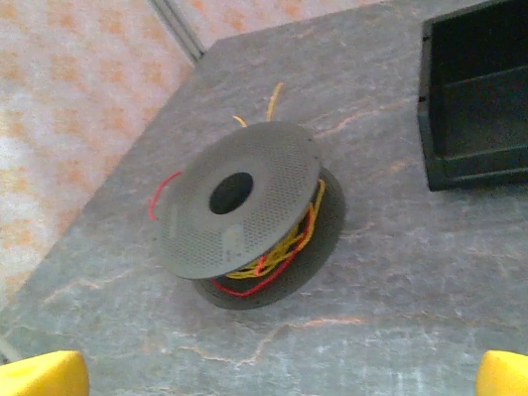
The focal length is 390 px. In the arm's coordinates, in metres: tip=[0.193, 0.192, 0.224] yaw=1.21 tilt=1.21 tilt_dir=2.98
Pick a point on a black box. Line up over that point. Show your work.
Black box: at (507, 97)
Going straight down, the gripper lands: below the image
Error right in the image ≈ 0.145 m
Error up in the image ≈ 0.309 m
Image right, in the arm's axes = (cos(yaw), sin(yaw)) = (cos(1.21), sin(1.21)) = (0.353, 0.936)
Image up, in the arm's axes = (-sin(yaw), cos(yaw)) = (-0.936, 0.353)
Move = error right · image right + error up · image up = 0.145 · (0.353, 0.936) + 0.309 · (-0.936, 0.353) = (-0.238, 0.245) m
Goal = tip + move = (0.193, 0.192) + (-0.238, 0.245) = (-0.045, 0.437) m
Distance to move = √((-0.238)² + 0.245²) = 0.342 m
Lined up before moving (within 0.02 m)? 0.342 ≥ 0.02, so no
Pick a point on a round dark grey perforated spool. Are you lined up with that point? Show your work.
Round dark grey perforated spool: at (207, 244)
Going straight down, the gripper lands: below the image
Error right in the image ≈ -0.151 m
Error up in the image ≈ 0.189 m
Image right, in the arm's axes = (cos(yaw), sin(yaw)) = (cos(1.21), sin(1.21)) = (0.353, 0.936)
Image up, in the arm's axes = (-sin(yaw), cos(yaw)) = (-0.936, 0.353)
Move = error right · image right + error up · image up = -0.151 · (0.353, 0.936) + 0.189 · (-0.936, 0.353) = (-0.230, -0.075) m
Goal = tip + move = (0.193, 0.192) + (-0.230, -0.075) = (-0.037, 0.117) m
Distance to move = √((-0.230)² + (-0.075)²) = 0.242 m
Lined up (within 0.02 m)? 0.242 ≥ 0.02, so no
